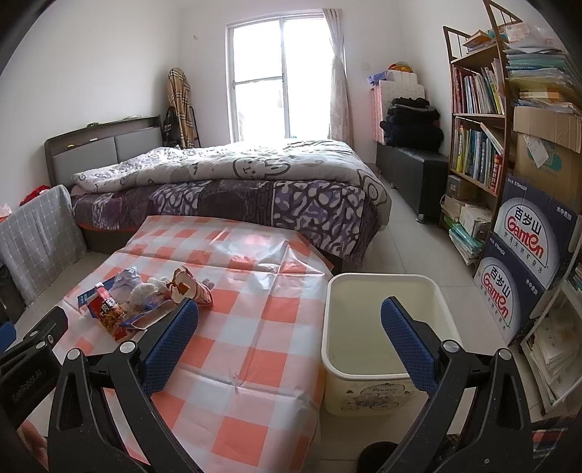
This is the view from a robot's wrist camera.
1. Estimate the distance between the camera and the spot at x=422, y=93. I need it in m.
Approximately 1.527 meters.
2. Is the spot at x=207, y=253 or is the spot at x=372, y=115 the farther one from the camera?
The farther one is the spot at x=372, y=115.
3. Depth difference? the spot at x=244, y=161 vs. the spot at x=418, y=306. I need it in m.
Something like 0.364 meters.
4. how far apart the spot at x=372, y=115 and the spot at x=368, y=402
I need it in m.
Estimated: 2.666 meters.
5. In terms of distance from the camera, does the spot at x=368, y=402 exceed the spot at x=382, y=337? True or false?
false
